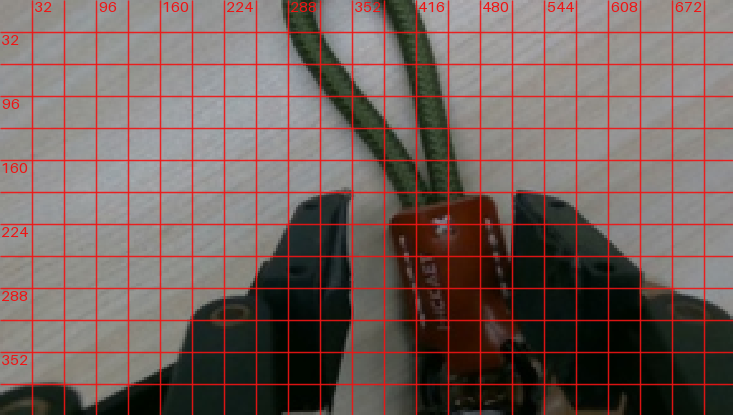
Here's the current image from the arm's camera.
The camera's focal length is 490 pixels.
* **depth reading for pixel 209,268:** 12 centimeters.
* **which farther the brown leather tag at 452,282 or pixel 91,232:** Pixel 91,232.
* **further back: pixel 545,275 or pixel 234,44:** Pixel 234,44.
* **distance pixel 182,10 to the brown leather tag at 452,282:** 9 centimeters.
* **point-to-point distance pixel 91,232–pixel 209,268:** 3 centimeters.
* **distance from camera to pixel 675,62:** 12 centimeters.
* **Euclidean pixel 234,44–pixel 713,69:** 12 centimeters.
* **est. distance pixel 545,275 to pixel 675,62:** 8 centimeters.
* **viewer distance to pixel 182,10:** 12 centimeters.
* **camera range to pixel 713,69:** 12 centimeters.
